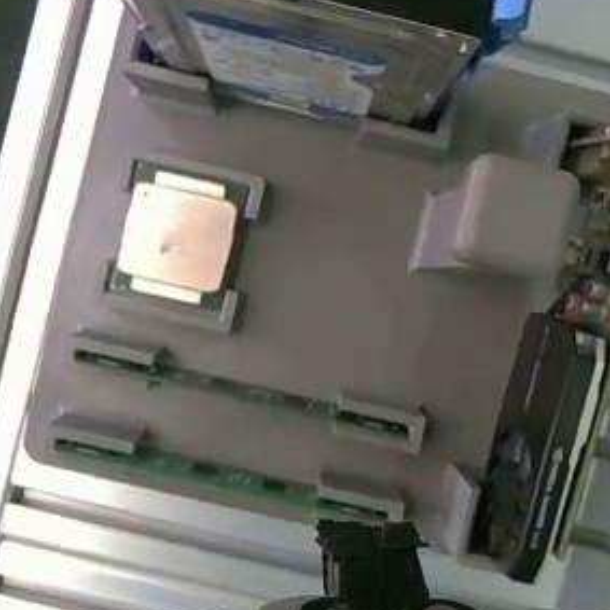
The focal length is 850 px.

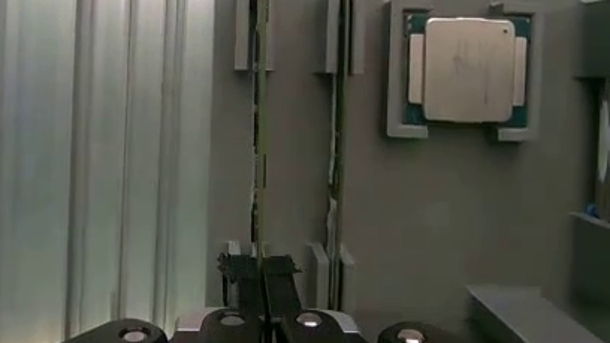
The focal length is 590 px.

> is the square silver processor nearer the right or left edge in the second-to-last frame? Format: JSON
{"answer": "left"}
